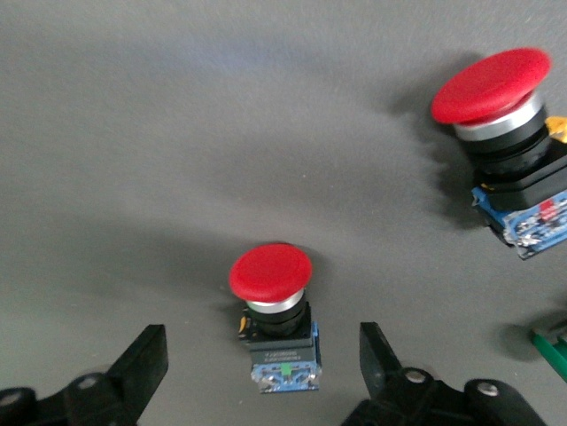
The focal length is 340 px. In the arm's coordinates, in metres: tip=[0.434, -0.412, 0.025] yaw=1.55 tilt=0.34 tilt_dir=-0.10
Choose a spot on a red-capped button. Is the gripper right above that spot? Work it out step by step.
Red-capped button: at (275, 318)
Going straight down, the gripper lands at: (264, 344)
Offset right in the picture ~ 0.006 m
Offset up in the picture ~ 0.016 m
Picture right, in the arm's axes = (cos(yaw), sin(yaw)) = (cos(1.55), sin(1.55)) = (0.021, 1.000)
Picture up, in the arm's axes = (-sin(yaw), cos(yaw)) = (-1.000, 0.021)
Move = offset right * picture right + offset up * picture up = 0.006 * (0.021, 1.000) + 0.016 * (-1.000, 0.021) = (-0.016, 0.006) m
Target = tip + move = (0.434, -0.412) + (-0.016, 0.006) = (0.418, -0.406) m
Distance to move = sqrt((-0.016)**2 + 0.006**2) = 0.017 m
Lined up (within 0.02 m)? 0.017 < 0.02, so yes
